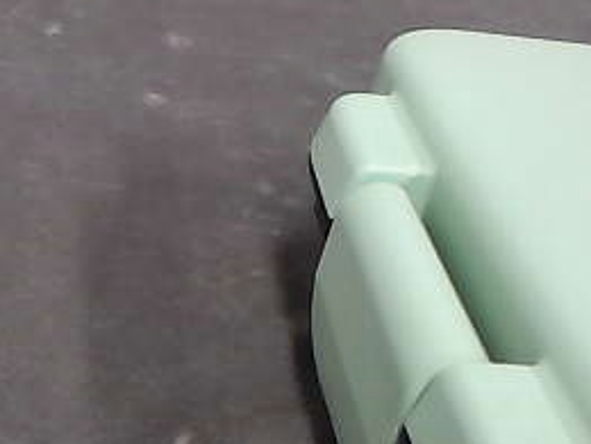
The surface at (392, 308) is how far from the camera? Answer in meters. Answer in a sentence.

The surface at (392, 308) lies at roughly 0.248 meters from the camera.

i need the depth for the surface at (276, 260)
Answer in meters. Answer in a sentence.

The distance between the lens and the surface at (276, 260) is 0.378 meters.

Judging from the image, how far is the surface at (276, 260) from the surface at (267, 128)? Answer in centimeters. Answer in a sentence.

Measured in 3D, the distance from the surface at (276, 260) to the surface at (267, 128) is 10.5 centimeters.

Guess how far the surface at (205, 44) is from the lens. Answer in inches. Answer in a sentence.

The depth of the surface at (205, 44) is 21.1 inches.

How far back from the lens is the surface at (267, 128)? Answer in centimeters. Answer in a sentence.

From the viewpoint of this photo, the surface at (267, 128) is 46.6 centimeters away.

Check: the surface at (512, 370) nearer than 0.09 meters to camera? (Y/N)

N

